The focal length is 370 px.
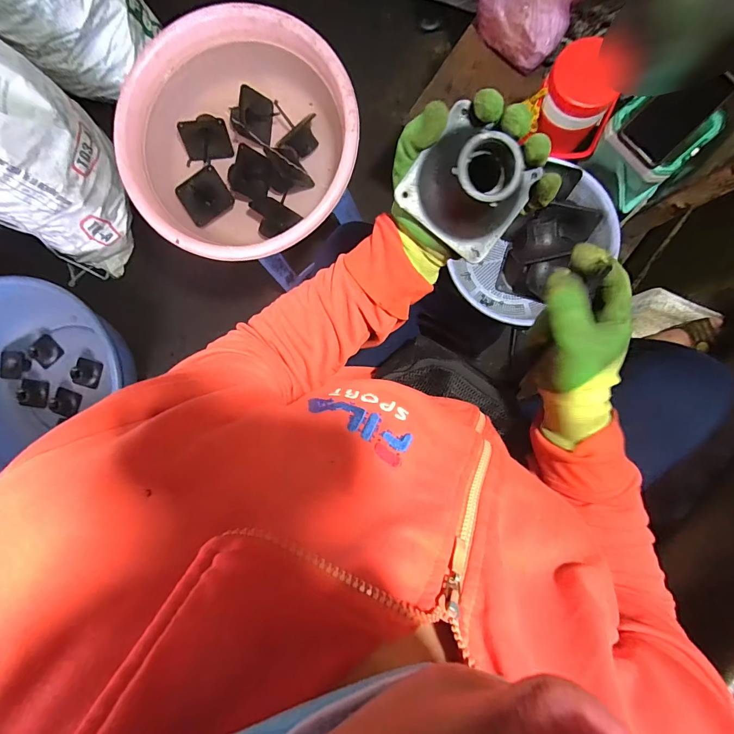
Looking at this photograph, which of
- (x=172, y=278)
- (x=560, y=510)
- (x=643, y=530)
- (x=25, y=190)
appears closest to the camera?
(x=560, y=510)

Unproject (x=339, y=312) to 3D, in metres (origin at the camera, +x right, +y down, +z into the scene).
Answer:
(-0.026, -0.051, 0.344)

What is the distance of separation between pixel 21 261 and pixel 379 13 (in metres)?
1.743

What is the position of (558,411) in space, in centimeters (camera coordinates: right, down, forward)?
(16.7, 3.9, 32.3)

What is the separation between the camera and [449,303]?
36.58 inches

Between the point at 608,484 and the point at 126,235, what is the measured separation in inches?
56.07

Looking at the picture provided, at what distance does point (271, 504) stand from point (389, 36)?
1.658 meters

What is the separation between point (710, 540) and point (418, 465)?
0.483 metres

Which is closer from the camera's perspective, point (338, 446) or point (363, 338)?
point (338, 446)

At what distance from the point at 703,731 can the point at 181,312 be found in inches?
56.26

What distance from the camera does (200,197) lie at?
0.728 meters

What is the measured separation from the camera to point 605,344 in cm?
28.8

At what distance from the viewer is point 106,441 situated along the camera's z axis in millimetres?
171

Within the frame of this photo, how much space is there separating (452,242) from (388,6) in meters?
1.427

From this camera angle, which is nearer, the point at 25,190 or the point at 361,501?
the point at 361,501

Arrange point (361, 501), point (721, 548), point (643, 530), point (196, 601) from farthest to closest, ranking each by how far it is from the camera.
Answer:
1. point (721, 548)
2. point (643, 530)
3. point (361, 501)
4. point (196, 601)

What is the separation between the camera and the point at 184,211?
2.399 feet

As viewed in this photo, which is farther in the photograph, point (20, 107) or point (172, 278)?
point (172, 278)

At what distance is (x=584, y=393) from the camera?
301 millimetres

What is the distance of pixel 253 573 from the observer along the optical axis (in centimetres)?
13.1

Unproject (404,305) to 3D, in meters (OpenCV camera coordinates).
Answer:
(0.036, -0.058, 0.350)

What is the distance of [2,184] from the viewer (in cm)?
87.4

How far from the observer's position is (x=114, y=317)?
128.9 cm
